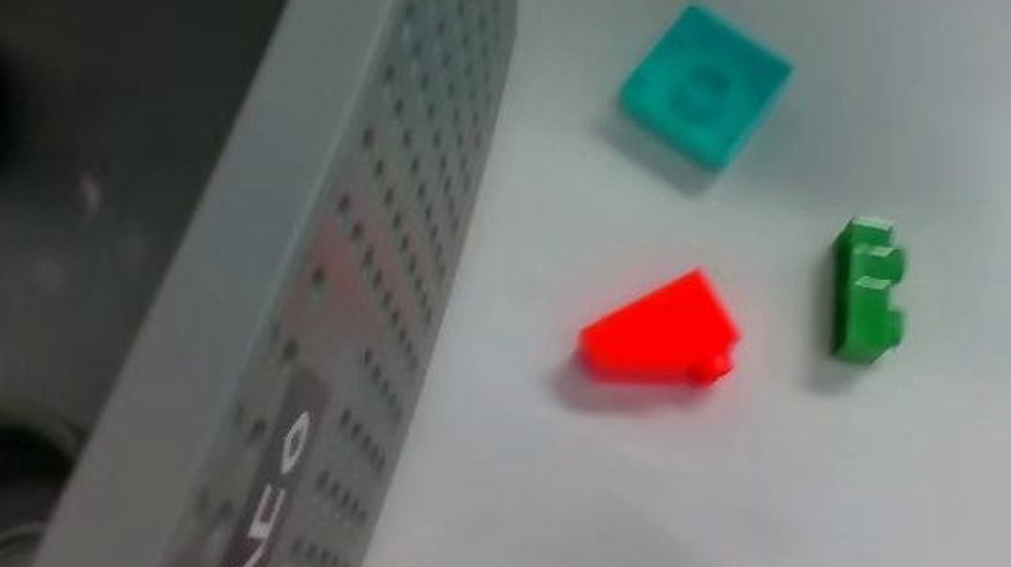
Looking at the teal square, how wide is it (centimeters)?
3.3 cm
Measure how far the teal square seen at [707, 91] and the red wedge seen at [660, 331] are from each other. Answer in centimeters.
It's about 6.5 cm.
